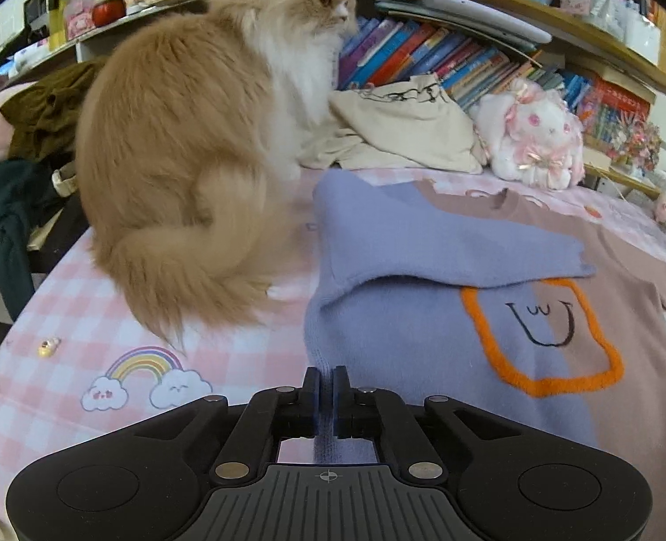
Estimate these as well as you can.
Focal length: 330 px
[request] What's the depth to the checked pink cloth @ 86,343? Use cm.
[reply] 21.5 cm
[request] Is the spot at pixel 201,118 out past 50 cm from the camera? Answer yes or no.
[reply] no
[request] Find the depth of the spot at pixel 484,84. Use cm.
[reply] 51.1 cm
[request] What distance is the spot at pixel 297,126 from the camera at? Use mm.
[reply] 352 mm
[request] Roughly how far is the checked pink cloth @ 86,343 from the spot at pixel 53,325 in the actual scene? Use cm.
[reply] 6.0 cm
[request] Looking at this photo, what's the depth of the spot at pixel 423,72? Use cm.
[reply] 50.5 cm
